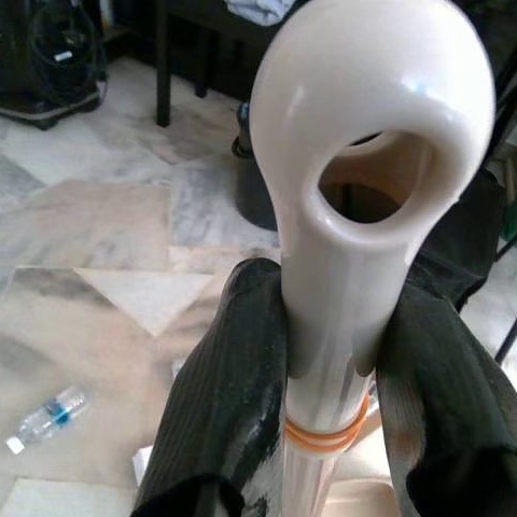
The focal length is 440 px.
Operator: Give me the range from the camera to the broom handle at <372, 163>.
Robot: 0.068 meters
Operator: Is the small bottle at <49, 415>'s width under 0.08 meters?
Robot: Yes
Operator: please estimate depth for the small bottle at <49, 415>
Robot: 0.710 meters
